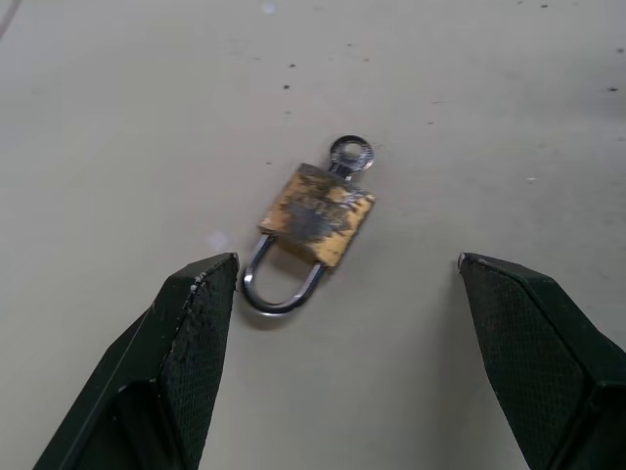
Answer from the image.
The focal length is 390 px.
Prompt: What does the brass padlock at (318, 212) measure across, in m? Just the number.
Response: 0.02

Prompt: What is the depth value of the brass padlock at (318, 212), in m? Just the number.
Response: 0.10

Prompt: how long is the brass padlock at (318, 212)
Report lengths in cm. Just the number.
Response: 6

